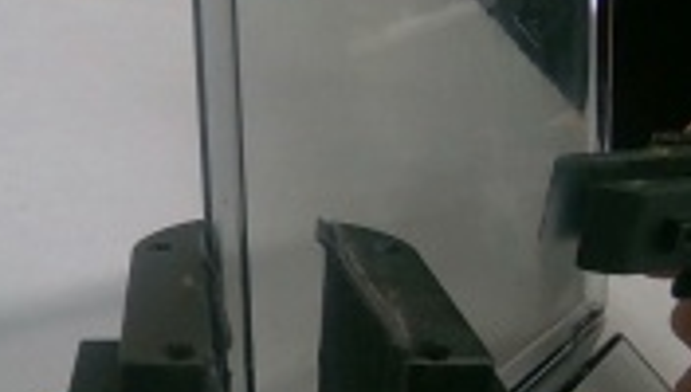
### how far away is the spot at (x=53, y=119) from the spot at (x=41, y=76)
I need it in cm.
1.7 cm

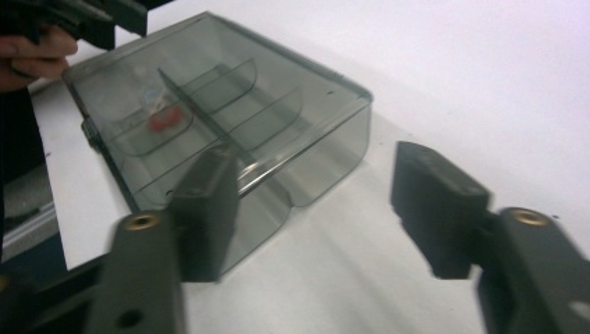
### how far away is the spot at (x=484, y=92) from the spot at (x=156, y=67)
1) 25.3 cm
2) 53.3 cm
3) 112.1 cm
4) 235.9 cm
1) 25.3 cm

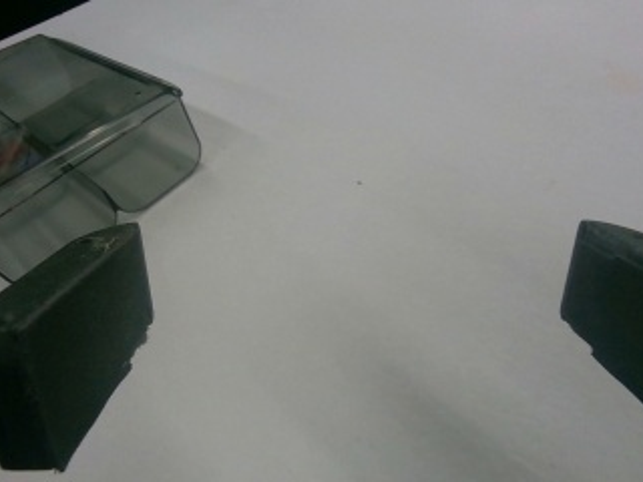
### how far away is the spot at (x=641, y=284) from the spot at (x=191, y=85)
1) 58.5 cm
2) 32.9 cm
2) 32.9 cm

